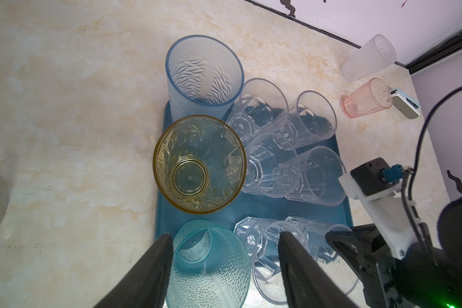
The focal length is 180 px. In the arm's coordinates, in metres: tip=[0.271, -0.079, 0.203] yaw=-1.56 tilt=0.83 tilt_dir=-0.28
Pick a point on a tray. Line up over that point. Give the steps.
Tray: at (251, 205)
Going straight down, the gripper lands at: (184, 220)
Gap right in the picture ~ 0.115 m
Gap up in the picture ~ 0.020 m
Picture right, in the arm's axes = (cos(yaw), sin(yaw)) = (cos(-1.56), sin(-1.56)) = (0.011, -1.000)
Picture up, in the arm's axes = (-sin(yaw), cos(yaw)) = (1.000, 0.011)
Move = gap right * picture right + gap up * picture up = 0.115 * (0.011, -1.000) + 0.020 * (1.000, 0.011) = (0.021, -0.115) m
Target = tip + move = (0.271, -0.079) + (0.021, -0.115) = (0.292, -0.194) m
Distance to move = sqrt(0.021**2 + (-0.115)**2) = 0.117 m
Lined up to begin with (within 0.02 m)? 0.117 >= 0.02, so no
